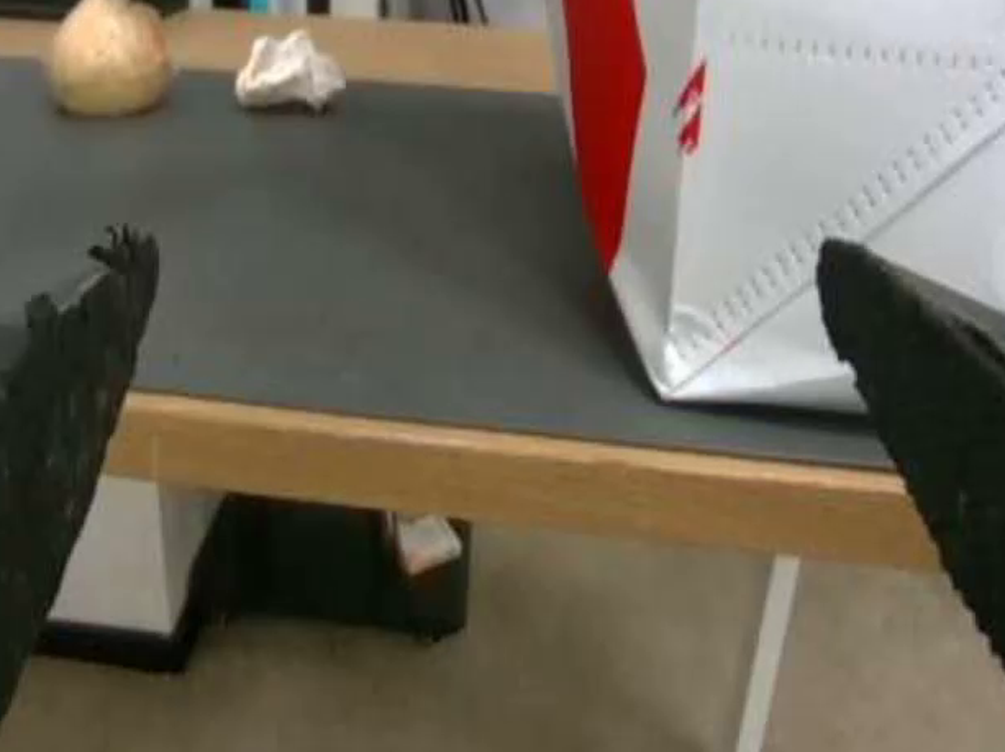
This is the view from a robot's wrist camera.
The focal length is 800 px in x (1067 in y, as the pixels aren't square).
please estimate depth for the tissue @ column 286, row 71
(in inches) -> 21.8 in.
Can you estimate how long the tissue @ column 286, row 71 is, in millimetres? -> 68 mm.
